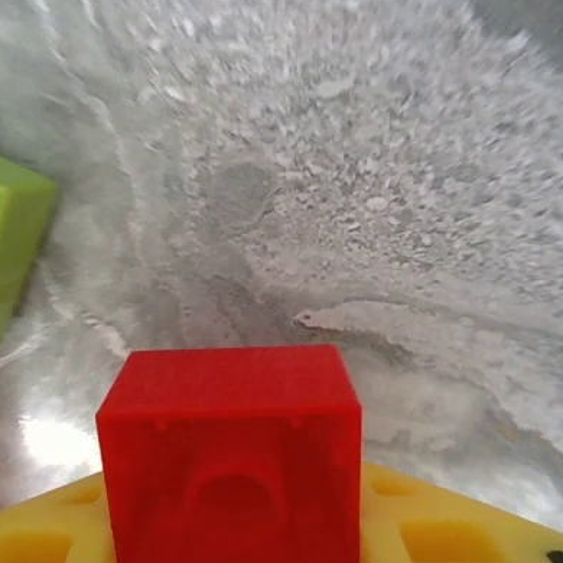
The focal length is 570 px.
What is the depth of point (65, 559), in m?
0.071
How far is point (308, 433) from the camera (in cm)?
6.4
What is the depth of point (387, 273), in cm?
9.8
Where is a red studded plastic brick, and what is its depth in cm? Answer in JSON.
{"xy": [230, 446], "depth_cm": 6.5}
